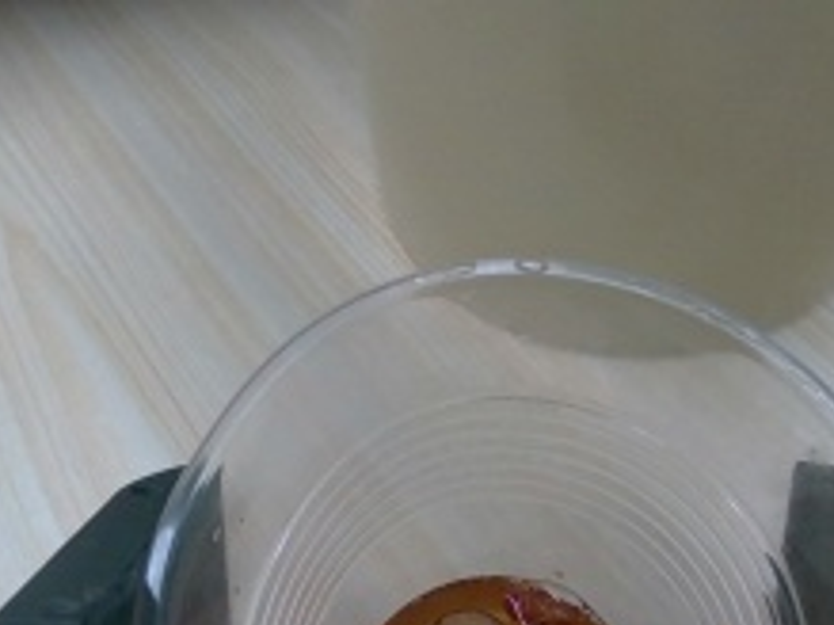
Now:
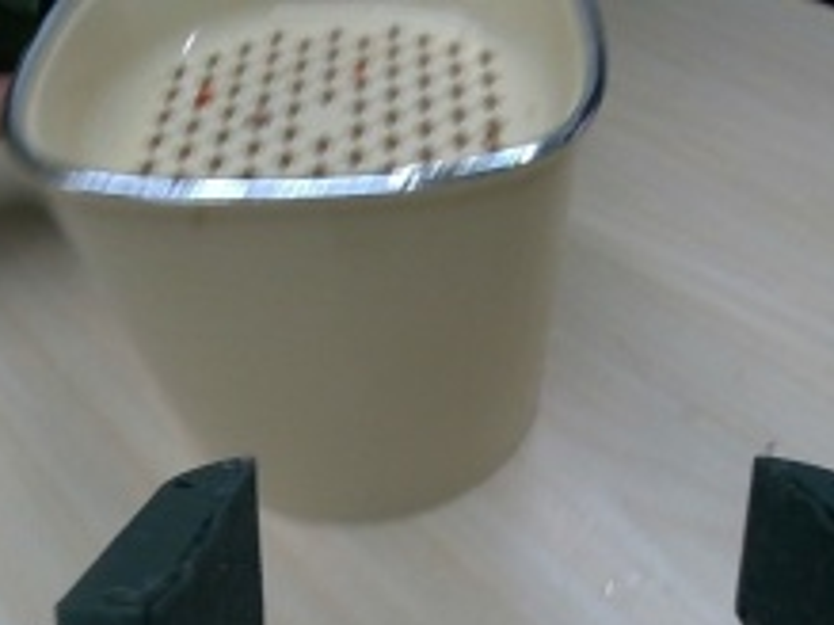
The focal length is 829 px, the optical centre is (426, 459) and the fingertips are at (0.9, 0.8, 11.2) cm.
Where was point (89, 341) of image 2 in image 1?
[255, 99]
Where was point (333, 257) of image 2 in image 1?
out of view
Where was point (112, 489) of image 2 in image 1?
[289, 280]
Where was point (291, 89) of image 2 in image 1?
out of view
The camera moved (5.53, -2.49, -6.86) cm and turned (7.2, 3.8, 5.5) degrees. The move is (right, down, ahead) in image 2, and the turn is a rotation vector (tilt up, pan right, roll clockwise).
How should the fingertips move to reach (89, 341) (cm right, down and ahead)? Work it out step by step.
Match in image 1: (255, 99)
Lens distortion: small
With the camera's turn undone = (255, 99) rotated by (-7.2, -3.8, -5.5) degrees = (178, 232)
Shift in y = 232 - 341 = -109 px
Pixels from centre = 232 - 459 = -227 px
Depth = (focal length * move down - pixels from centre * move ahead) / shift = (829 * (-2.49) - (-227) * (-6.86)) / (-109) = (-2064.21 - 1557.22) / (-109) = -3621.43 / (-109) = 33.2 cm
Right of the camera = (x - centre x) * depth / focal length = (89 - 426) * 33.2 / 829 = -13.5 cm
Down from the camera = (y - centre y) * depth / focal length = (341 - 459) * 33.2 / 829 = -4.7 cm
From the fingertips = (right, down, depth) - fingertips = (-13.5, -4.7, 33.2) - (0.9, 0.8, 11.2) = (-14.4, -5.5, 22.0) cm
Between the fingers? no
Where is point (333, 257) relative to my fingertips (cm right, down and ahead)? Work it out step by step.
Match in image 1: out of view, so can't triangulate
Depth by eye: about 18.0 cm
Right of the camera = (x - centre x) * depth / focal length = (333 - 426) * 18.0 / 829 = -2.0 cm
Down from the camera = (y - centre y) * depth / focal length = (257 - 459) * 18.0 / 829 = -4.4 cm
From the fingertips = (right, down, depth) - fingertips = (-2.0, -4.4, 18.0) - (0.9, 0.8, 11.2) = (-2.9, -5.2, 6.8) cm
Between the fingers? no
